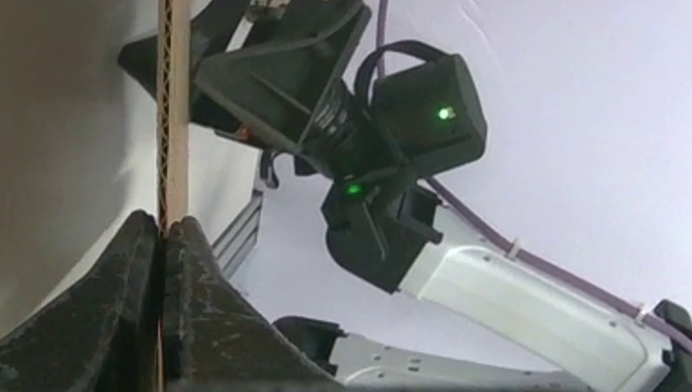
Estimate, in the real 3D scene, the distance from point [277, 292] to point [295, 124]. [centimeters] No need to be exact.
Around 61 cm
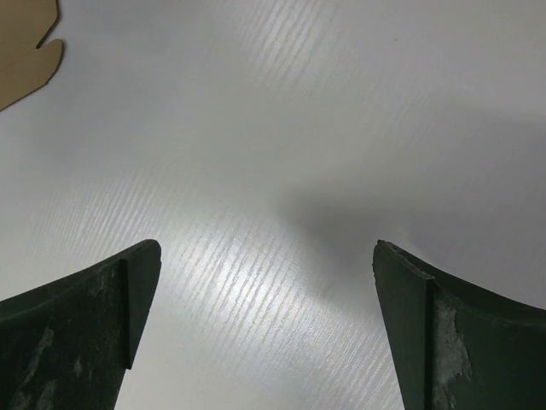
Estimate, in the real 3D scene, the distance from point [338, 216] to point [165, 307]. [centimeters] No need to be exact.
Around 12 cm
